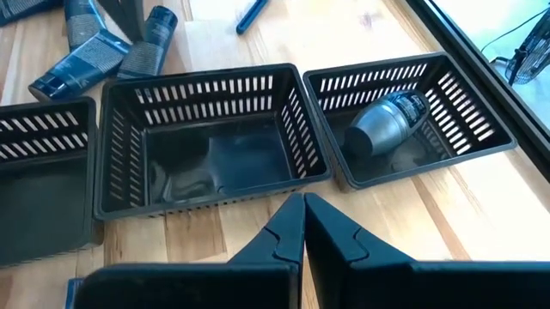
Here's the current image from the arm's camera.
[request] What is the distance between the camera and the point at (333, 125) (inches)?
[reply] 10.9 in
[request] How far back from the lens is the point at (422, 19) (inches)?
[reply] 15.0 in
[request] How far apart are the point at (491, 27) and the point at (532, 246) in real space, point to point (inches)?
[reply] 87.7 in
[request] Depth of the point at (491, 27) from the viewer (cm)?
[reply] 186.2 cm
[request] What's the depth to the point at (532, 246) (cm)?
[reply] 23.7 cm
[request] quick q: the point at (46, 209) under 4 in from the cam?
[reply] no
